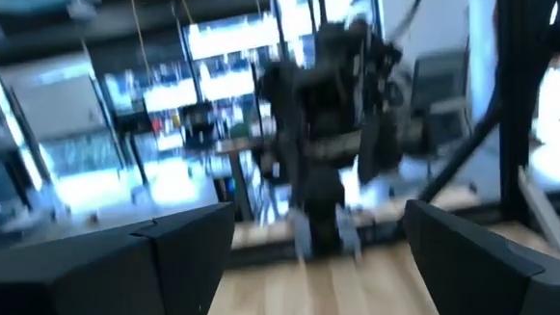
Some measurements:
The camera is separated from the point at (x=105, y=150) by 4475 millimetres.
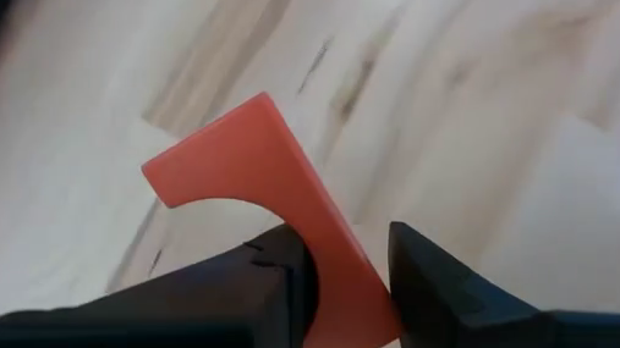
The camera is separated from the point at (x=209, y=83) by 160 millimetres.
